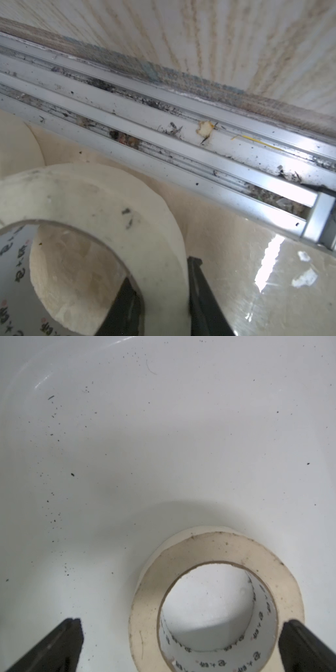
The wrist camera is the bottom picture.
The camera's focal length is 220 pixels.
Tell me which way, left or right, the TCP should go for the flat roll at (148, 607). Left.
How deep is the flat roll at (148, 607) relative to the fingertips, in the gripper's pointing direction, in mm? 34 mm.
